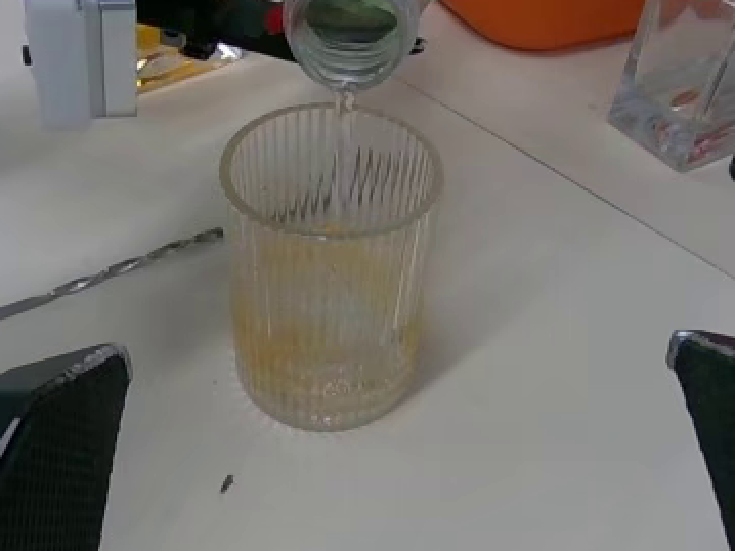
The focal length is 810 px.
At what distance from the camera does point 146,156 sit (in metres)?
0.39

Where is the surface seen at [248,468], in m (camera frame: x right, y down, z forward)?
(-0.042, 0.067, 0.276)

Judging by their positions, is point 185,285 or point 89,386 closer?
point 89,386

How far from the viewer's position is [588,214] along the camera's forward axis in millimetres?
387

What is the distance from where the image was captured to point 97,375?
89mm

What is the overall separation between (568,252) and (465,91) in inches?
5.26

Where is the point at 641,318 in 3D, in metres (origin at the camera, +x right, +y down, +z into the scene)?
(0.115, 0.018, 0.340)

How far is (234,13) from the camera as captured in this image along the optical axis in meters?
0.27

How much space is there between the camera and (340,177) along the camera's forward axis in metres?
0.28

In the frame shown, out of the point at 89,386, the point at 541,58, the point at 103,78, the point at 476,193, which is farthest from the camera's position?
the point at 541,58

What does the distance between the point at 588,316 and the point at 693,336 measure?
0.24 metres

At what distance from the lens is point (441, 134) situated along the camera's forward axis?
16.71 inches

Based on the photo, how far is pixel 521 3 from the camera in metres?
0.46

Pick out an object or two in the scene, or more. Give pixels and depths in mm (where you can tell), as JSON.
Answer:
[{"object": "ribbed glass", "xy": [330, 261]}, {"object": "square bottle", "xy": [715, 37], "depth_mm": 375}]

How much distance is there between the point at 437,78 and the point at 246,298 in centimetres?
25.3

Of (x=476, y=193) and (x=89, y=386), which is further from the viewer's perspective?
(x=476, y=193)

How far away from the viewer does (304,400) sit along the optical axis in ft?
0.91

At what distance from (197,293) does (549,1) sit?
0.878 ft
